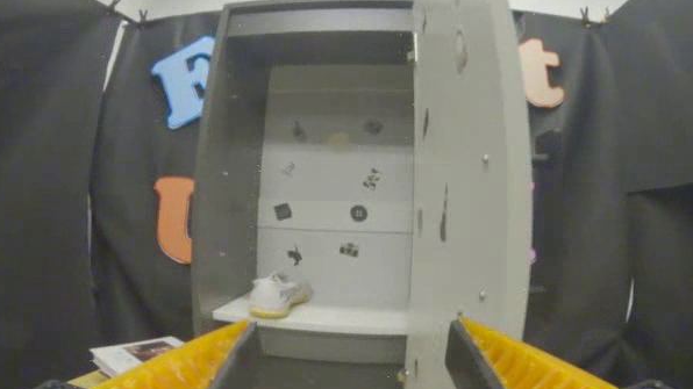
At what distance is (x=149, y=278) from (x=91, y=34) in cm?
104.7

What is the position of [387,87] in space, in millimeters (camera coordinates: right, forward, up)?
(99, 867, 295)

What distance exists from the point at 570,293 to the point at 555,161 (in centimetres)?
47.7

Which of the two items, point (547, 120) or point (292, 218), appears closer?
point (292, 218)

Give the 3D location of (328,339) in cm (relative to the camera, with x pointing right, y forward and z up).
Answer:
(-4.4, 83.8, -40.1)

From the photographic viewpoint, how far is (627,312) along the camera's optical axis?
35.20 inches

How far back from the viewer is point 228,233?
26.93 inches

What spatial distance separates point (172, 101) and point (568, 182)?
4.438 ft

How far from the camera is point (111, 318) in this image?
1046 millimetres

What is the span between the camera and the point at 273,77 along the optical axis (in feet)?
2.898

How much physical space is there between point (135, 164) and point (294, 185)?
669mm

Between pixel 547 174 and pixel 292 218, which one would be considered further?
pixel 547 174

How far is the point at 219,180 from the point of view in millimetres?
649

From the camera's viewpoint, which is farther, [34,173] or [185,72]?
[185,72]

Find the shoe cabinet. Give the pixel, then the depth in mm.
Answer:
[247,149], 775 mm

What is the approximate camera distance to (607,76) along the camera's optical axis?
994 mm

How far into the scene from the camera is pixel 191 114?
116.5cm

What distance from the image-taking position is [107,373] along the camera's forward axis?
0.623m
